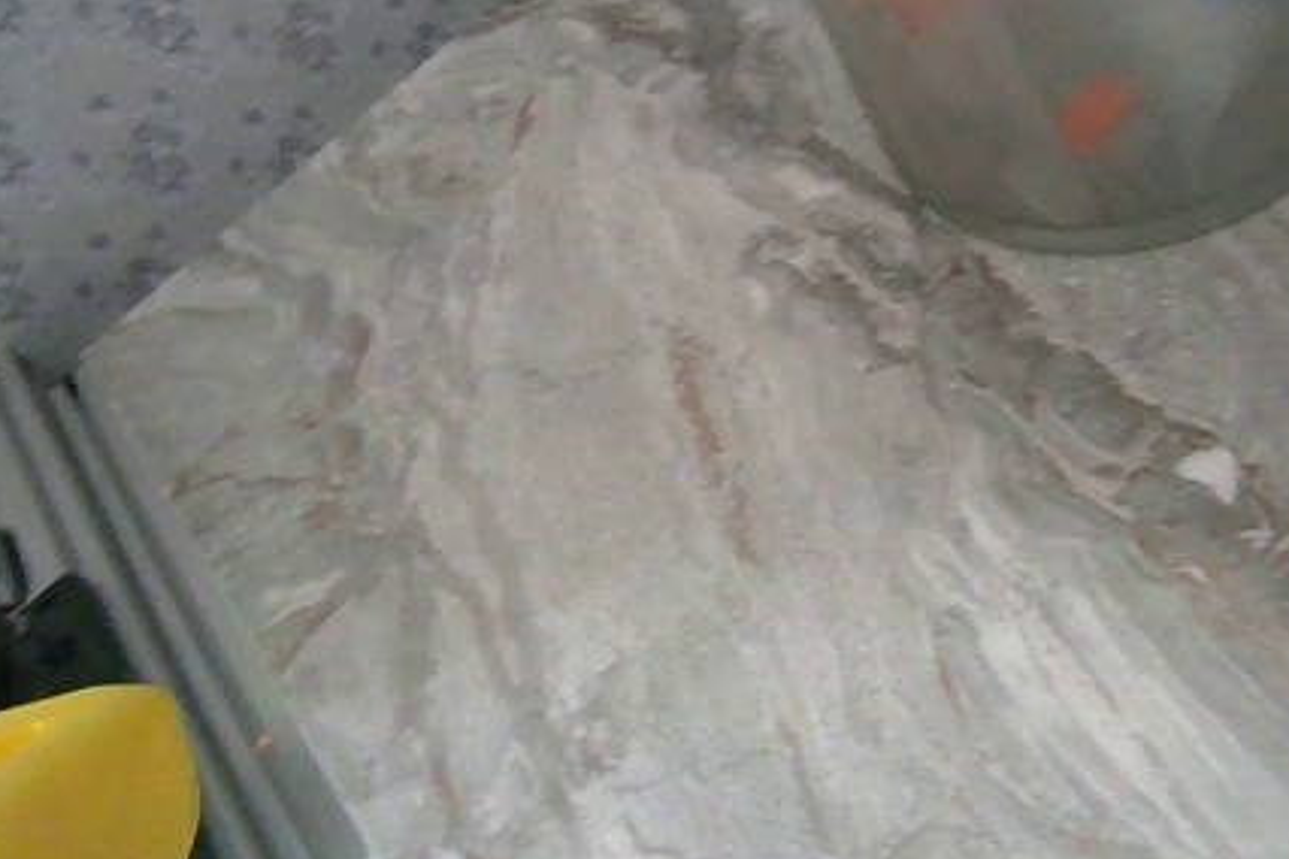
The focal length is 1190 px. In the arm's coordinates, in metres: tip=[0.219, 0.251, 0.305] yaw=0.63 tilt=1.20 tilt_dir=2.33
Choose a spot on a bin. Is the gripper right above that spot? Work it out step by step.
Bin: pixel (1121, 16)
Going straight down, the gripper lands: below the image
Gap right in the image: about 0.066 m
Gap up in the image: about 0.269 m
Image right, in the arm's axes = (cos(yaw), sin(yaw)) = (cos(0.63), sin(0.63)) = (0.808, 0.589)
Image up, in the arm's axes = (-sin(yaw), cos(yaw)) = (-0.589, 0.808)
Move = gap right * image right + gap up * image up = 0.066 * (0.808, 0.589) + 0.269 * (-0.589, 0.808) = (-0.105, 0.256) m
Target = tip + move = (0.219, 0.251) + (-0.105, 0.256) = (0.114, 0.507) m
Length of the move = sqrt((-0.105)^2 + 0.256^2) = 0.277 m
Lined up (within 0.02 m)? 0.277 >= 0.02, so no
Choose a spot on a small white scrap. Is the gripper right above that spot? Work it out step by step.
Small white scrap: pixel (1202, 470)
Going straight down, the gripper lands: below the image
Gap right in the image: about 0.059 m
Gap up in the image: about 0.182 m
Image right, in the arm's axes = (cos(yaw), sin(yaw)) = (cos(0.63), sin(0.63)) = (0.808, 0.589)
Image up, in the arm's axes = (-sin(yaw), cos(yaw)) = (-0.589, 0.808)
Move = gap right * image right + gap up * image up = 0.059 * (0.808, 0.589) + 0.182 * (-0.589, 0.808) = (-0.060, 0.182) m
Target = tip + move = (0.219, 0.251) + (-0.060, 0.182) = (0.159, 0.433) m
Length of the move = sqrt((-0.060)^2 + 0.182^2) = 0.192 m
Lined up (within 0.02 m)? 0.192 >= 0.02, so no
